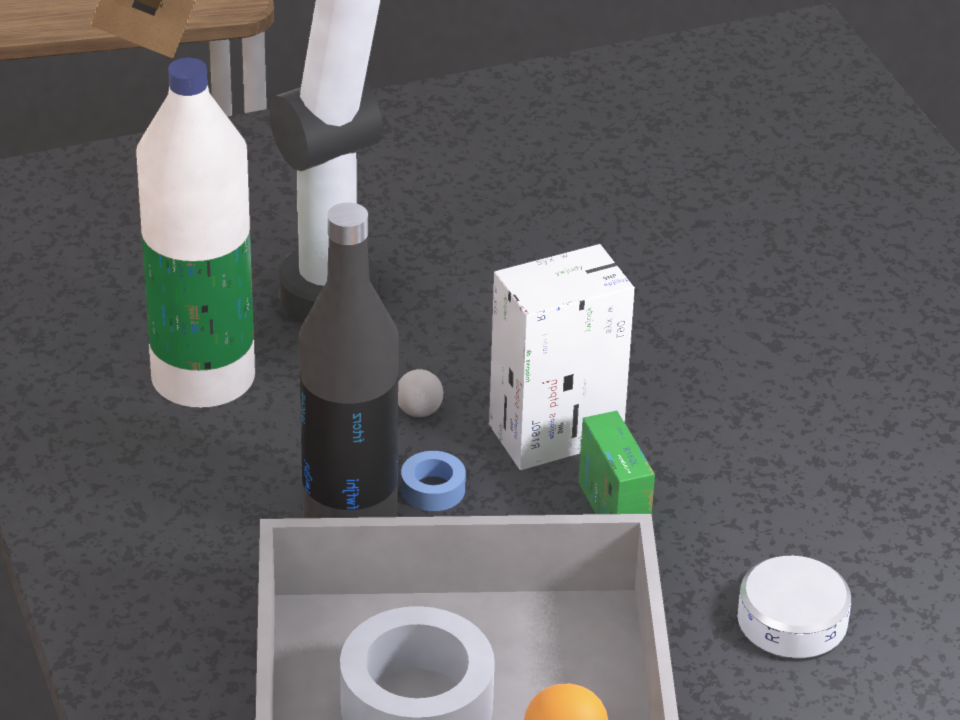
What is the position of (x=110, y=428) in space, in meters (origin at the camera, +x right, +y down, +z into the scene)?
(-0.307, 0.057, 2.375)

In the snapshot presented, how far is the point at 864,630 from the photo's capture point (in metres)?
2.21

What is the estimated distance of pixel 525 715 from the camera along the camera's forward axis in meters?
2.07

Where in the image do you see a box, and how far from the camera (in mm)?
(558, 351), 2280 mm

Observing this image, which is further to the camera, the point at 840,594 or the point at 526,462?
the point at 526,462

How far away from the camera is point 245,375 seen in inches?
94.67

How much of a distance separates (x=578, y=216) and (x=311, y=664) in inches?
24.29

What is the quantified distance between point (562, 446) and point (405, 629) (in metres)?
0.28

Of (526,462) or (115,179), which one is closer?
(526,462)

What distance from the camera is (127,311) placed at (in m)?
2.50

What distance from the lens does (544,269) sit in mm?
2287

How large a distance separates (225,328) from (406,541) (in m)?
0.28

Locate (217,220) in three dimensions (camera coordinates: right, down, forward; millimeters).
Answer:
(-209, -111, 2281)

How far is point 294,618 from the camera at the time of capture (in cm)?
220.4

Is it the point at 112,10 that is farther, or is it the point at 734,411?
the point at 112,10

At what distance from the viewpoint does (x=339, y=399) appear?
2.17 metres

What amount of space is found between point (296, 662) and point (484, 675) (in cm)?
16.0

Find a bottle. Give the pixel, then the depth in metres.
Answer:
[196, 245], 2.290 metres

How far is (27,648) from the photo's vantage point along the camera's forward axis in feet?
10.97
